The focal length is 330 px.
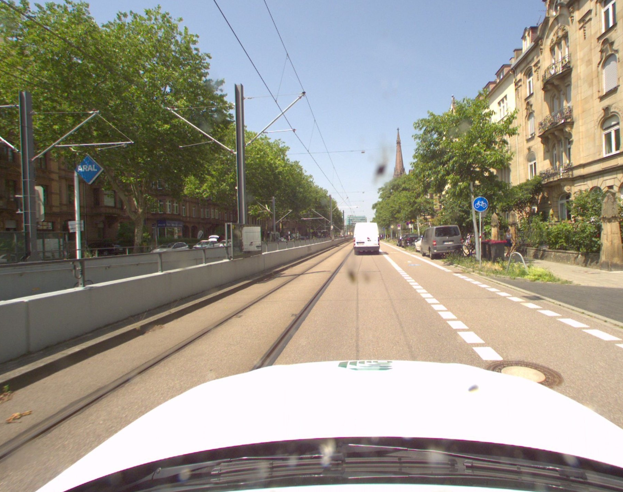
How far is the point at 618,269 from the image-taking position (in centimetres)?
999

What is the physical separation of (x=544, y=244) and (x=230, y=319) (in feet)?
49.5

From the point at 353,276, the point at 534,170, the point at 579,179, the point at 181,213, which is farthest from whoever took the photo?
the point at 181,213

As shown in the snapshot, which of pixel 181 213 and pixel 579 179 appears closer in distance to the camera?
pixel 579 179

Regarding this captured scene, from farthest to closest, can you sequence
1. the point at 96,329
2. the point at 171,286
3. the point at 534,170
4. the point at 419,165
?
the point at 534,170 > the point at 419,165 > the point at 171,286 > the point at 96,329

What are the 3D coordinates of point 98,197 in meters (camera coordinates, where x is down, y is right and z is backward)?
(-6.27, -26.44, -46.82)

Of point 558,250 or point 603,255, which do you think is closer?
point 603,255

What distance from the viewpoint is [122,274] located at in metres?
18.6

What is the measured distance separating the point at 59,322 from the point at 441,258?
1800cm

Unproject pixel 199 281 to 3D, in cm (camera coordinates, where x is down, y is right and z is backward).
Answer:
(90, -279, -920)

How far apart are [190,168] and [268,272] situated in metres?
21.6

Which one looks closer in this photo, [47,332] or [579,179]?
[47,332]

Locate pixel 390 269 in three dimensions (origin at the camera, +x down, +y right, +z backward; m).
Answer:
(1.07, 3.66, -14.76)

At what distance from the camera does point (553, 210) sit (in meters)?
22.4

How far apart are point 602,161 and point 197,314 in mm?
22857

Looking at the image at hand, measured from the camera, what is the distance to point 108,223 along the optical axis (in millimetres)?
45819

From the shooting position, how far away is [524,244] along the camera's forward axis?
16377mm

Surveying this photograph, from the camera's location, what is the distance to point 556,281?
357 inches

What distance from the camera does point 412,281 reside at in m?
10.9

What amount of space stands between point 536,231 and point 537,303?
12.5m

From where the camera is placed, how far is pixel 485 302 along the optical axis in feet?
23.2

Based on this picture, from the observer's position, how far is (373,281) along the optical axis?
1110 centimetres

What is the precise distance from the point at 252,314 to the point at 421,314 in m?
3.40
